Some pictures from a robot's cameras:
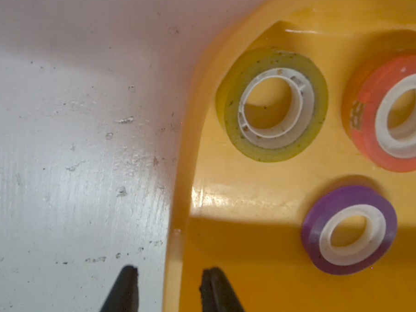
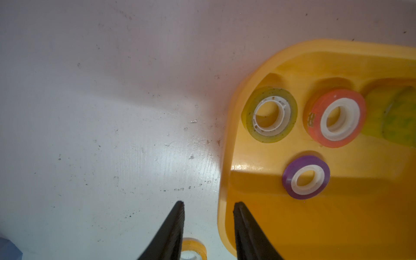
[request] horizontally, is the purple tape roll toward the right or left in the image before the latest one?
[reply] right
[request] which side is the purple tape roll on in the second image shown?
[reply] right
